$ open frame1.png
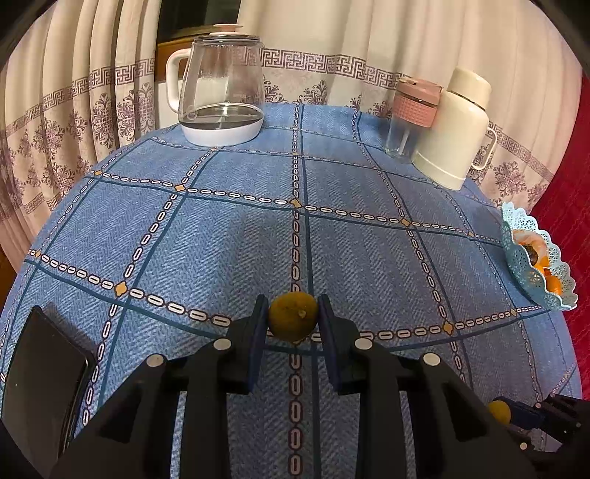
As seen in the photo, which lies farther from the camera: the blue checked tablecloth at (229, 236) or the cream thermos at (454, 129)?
The cream thermos.

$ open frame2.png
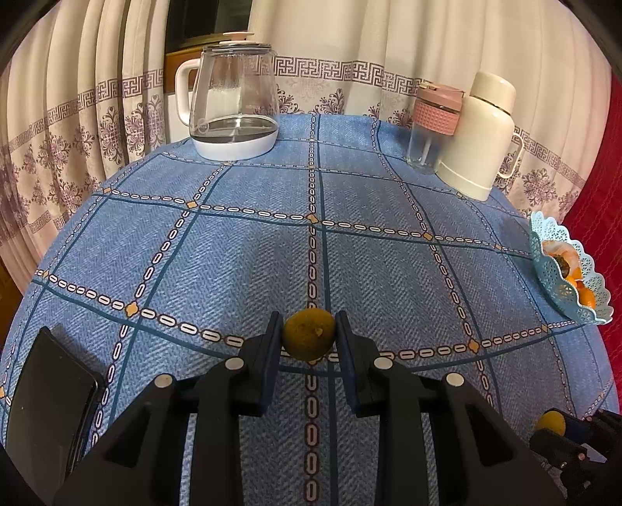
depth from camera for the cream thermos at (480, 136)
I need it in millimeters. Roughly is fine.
293 mm.

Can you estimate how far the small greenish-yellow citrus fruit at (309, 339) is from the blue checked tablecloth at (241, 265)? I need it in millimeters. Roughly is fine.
92 mm.

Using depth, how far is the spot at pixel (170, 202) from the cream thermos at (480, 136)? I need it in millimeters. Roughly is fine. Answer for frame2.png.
471 mm.

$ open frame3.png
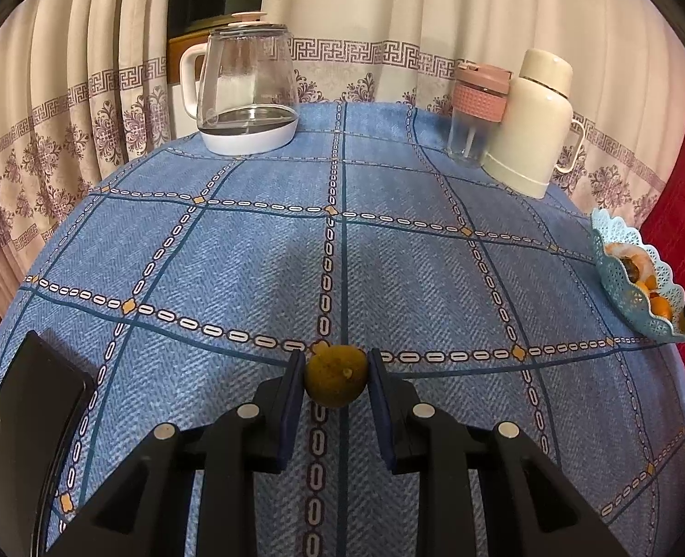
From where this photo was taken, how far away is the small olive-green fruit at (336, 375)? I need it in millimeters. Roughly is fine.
107 mm.

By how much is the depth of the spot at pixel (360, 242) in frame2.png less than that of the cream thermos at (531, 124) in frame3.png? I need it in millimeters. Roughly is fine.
88 mm.

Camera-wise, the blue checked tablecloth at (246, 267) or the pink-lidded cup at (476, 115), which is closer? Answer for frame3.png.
The blue checked tablecloth.

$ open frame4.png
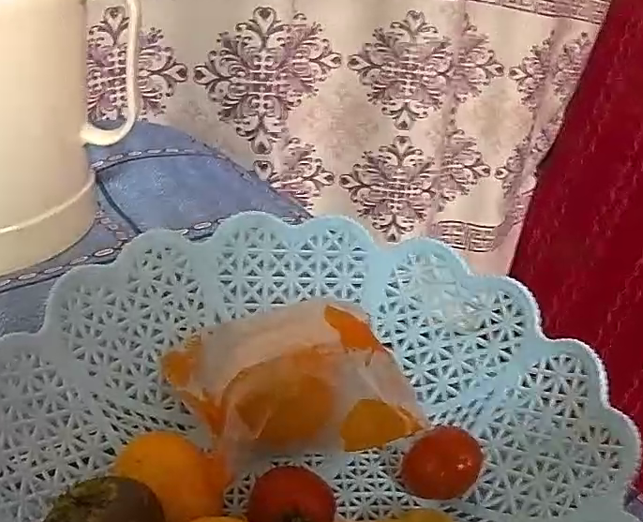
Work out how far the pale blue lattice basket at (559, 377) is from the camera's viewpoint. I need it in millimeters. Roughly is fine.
199 mm.

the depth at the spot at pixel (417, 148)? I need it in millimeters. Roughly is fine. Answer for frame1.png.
380 mm.

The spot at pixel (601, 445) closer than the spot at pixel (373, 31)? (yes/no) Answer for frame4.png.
Yes.

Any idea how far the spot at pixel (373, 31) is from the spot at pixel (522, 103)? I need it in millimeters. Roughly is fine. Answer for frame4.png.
290 mm.

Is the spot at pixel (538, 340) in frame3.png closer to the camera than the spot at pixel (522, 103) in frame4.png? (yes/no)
Yes.

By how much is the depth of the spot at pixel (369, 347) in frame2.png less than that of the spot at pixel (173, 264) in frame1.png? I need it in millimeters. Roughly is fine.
62 mm.

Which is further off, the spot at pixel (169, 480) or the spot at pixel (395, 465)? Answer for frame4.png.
The spot at pixel (395, 465).

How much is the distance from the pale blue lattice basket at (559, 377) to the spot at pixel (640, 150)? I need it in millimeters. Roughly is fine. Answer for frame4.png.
808 mm.

